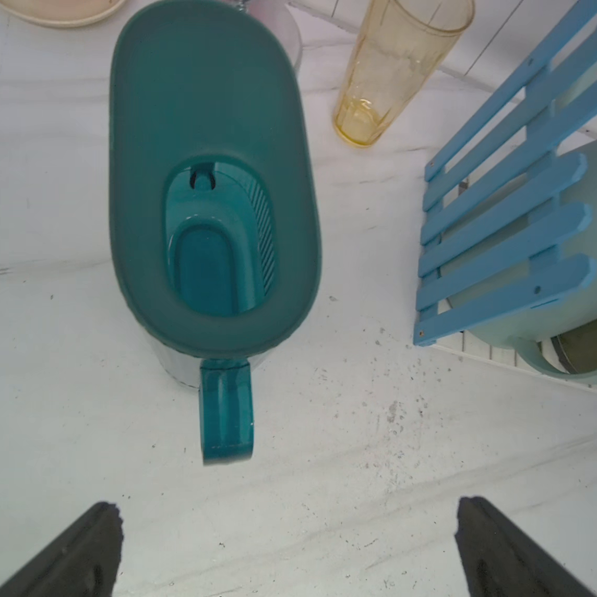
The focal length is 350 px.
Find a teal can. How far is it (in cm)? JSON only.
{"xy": [213, 108], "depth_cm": 15.5}
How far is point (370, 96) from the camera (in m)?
0.333
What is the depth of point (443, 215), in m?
0.352
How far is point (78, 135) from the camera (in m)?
0.322
